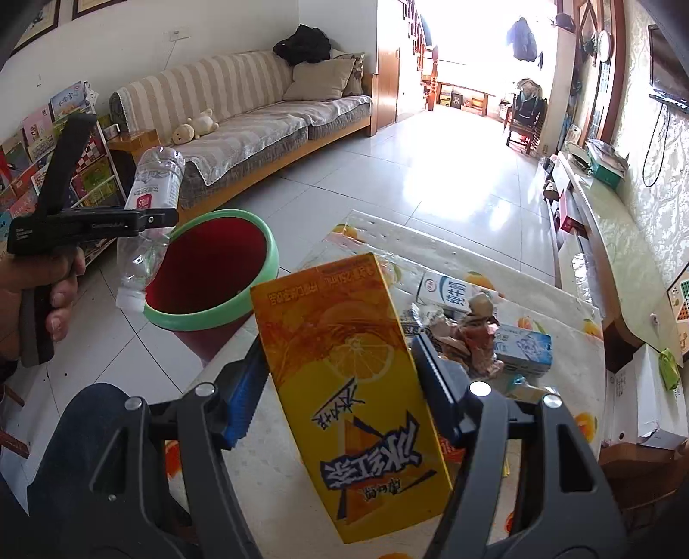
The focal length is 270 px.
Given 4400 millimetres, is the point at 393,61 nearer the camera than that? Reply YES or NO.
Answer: YES.
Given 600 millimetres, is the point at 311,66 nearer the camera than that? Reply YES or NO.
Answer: NO.
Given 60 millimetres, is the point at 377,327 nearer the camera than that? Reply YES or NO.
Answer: NO.
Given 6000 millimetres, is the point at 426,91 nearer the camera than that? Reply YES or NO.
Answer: YES.
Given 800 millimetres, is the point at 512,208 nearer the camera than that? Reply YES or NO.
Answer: NO.
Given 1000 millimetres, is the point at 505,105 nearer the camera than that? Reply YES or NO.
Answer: NO.
